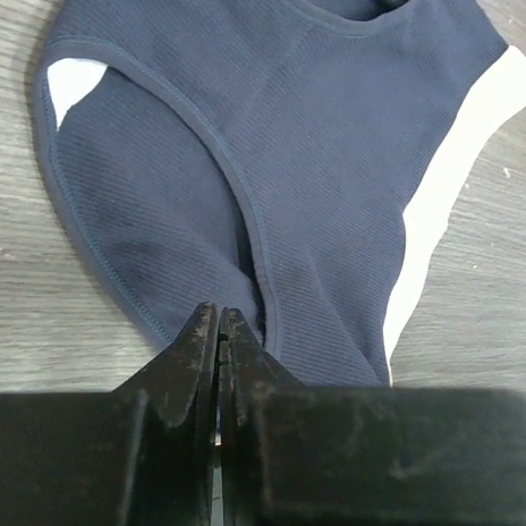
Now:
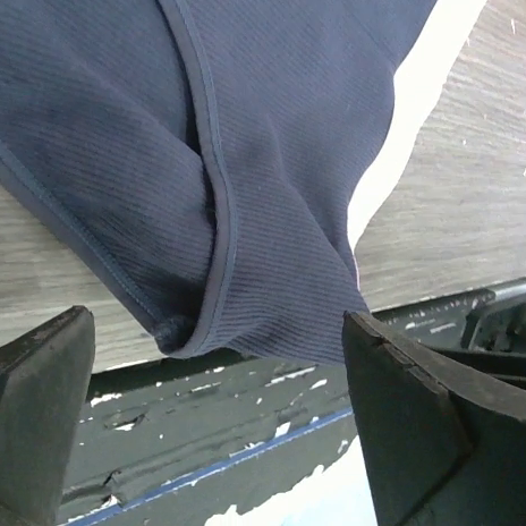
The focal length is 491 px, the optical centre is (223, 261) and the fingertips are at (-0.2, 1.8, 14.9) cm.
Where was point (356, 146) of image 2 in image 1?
[380, 270]
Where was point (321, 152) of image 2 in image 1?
[351, 274]
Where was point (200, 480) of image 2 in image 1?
out of view
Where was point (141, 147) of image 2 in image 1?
[207, 272]
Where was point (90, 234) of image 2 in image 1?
[162, 334]
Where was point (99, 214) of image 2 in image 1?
[173, 320]
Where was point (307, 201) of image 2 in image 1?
[341, 315]
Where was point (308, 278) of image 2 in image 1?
[340, 380]
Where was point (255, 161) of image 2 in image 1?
[298, 282]
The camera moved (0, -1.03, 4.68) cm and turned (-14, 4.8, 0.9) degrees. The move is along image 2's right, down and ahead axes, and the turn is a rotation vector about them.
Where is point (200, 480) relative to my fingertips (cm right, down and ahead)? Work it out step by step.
Match in image 1: out of view, so can't triangulate
Estimated depth: about 24.4 cm
Right of the camera = (x - centre x) * depth / focal length = (200 - 223) * 24.4 / 491 = -1.1 cm
Down from the camera = (y - centre y) * depth / focal length = (480 - 261) * 24.4 / 491 = 10.9 cm
Offset = (right, down, depth) - fingertips = (-1.1, 10.9, 24.4) - (-0.2, 1.8, 14.9) = (-0.9, 9.1, 9.5) cm
Would the fingertips close on that exact spot? no
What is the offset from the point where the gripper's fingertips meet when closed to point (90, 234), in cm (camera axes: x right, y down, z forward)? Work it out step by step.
Match in image 1: (162, 334)
Lens distortion: small
Without the rotation = (162, 334) rotated by (14, -4.8, -0.9) degrees = (120, 215)
Disparity in x = 120 - 90 = 30 px
Pixels from centre = 120 - 223 = -103 px
Depth = (focal length * move right - pixels from centre * move ahead) / disparity = (491 * 0 - (-103) * 4.68) / 30 = (0 - (-482.04)) / 30 = 482.04 / 30 = 16.1 cm
Right of the camera = (x - centre x) * depth / focal length = (90 - 223) * 16.1 / 491 = -4.4 cm
Down from the camera = (y - centre y) * depth / focal length = (234 - 261) * 16.1 / 491 = -0.9 cm
Offset = (right, down, depth) - fingertips = (-4.4, -0.9, 16.1) - (-0.2, 1.8, 14.9) = (-4.2, -2.7, 1.2) cm
Would the fingertips close on that exact spot? no
